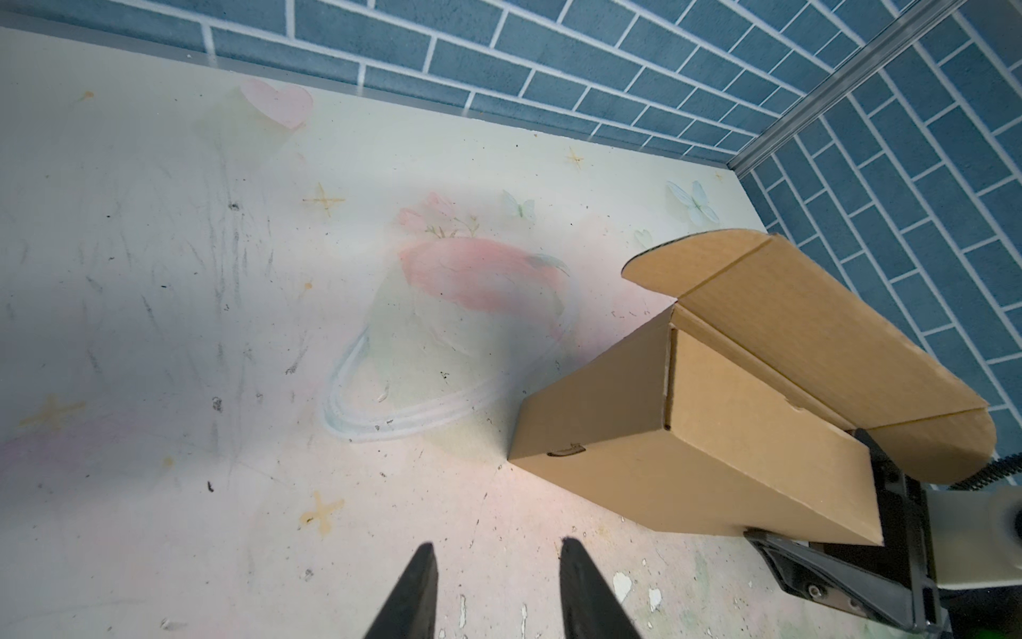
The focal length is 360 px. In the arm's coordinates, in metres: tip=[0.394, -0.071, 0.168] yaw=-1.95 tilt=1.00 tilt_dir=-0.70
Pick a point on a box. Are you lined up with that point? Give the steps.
Box: at (693, 429)
Going straight down, the gripper lands at: (378, 547)
Gap right in the image ~ 0.096 m
Gap up in the image ~ 0.041 m
Image right, in the arm's axes = (cos(yaw), sin(yaw)) = (cos(-1.95), sin(-1.95)) = (-0.370, -0.929)
Image up, in the arm's axes = (-sin(yaw), cos(yaw)) = (0.929, -0.370)
Move = gap right * image right + gap up * image up = 0.096 * (-0.370, -0.929) + 0.041 * (0.929, -0.370) = (0.003, -0.104) m
Goal = tip + move = (0.394, -0.071) + (0.003, -0.104) = (0.397, -0.175) m
Distance to move = sqrt(0.003**2 + (-0.104)**2) = 0.104 m
Lined up (within 0.02 m)? 0.104 >= 0.02, so no
